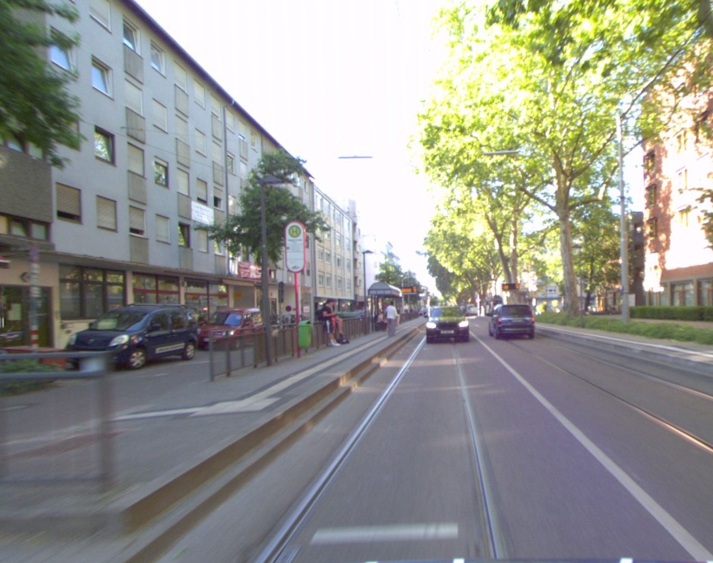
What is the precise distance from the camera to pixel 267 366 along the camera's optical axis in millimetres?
12531

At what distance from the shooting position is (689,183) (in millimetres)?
34668

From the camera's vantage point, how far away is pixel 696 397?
25.1 feet

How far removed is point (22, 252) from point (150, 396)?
8855 mm

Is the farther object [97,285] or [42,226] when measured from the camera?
[97,285]

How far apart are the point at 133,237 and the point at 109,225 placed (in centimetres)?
145

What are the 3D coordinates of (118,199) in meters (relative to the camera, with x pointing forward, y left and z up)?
(23.59, 9.49, 3.30)

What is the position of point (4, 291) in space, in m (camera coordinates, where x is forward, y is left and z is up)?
(18.15, 10.55, -0.41)

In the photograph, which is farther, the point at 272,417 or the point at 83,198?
the point at 83,198

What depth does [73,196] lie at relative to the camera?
69.6 ft

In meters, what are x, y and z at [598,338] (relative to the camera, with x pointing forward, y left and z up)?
(18.06, -9.65, -2.26)

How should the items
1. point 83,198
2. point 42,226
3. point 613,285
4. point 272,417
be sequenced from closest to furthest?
point 272,417
point 42,226
point 83,198
point 613,285

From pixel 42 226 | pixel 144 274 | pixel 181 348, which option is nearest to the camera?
pixel 181 348

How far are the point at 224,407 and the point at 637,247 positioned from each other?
224 feet

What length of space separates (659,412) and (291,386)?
20.8 ft

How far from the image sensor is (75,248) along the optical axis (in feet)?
69.0

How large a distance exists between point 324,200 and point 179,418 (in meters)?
51.6

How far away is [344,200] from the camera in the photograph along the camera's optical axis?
75572 mm

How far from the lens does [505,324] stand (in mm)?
21543

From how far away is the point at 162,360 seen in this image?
1671 centimetres

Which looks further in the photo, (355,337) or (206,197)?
(206,197)

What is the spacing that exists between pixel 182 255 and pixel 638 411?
81.9 feet

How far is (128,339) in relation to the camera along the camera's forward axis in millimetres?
15262
